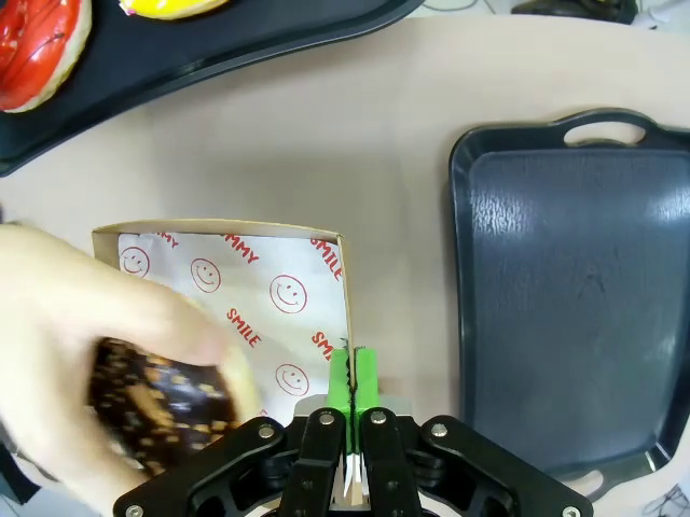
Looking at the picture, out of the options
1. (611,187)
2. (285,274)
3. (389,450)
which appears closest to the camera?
(389,450)

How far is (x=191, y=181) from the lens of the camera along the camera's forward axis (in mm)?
326

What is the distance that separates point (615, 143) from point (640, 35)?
124 mm

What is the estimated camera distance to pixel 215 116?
309 millimetres

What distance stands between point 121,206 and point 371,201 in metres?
0.245

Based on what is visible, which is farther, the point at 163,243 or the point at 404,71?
the point at 404,71

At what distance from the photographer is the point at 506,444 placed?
35.3cm

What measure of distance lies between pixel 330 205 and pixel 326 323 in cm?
18.7

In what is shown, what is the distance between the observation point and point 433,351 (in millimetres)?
341

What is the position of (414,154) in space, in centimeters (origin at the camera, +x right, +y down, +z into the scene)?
(5.4, -9.1, 30.0)

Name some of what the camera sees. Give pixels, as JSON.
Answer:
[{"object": "chocolate donut", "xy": [162, 405]}, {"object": "red donut", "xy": [37, 43]}, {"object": "small dark tray", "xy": [247, 55]}]

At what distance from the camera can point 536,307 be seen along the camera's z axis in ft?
1.029

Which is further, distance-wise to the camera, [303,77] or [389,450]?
[303,77]

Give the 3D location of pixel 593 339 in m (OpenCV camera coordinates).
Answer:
(0.235, 0.068, 0.315)

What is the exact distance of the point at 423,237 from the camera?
0.316 meters

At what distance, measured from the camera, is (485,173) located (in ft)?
0.959

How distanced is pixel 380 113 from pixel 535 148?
0.129 m

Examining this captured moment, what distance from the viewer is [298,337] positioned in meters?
0.147
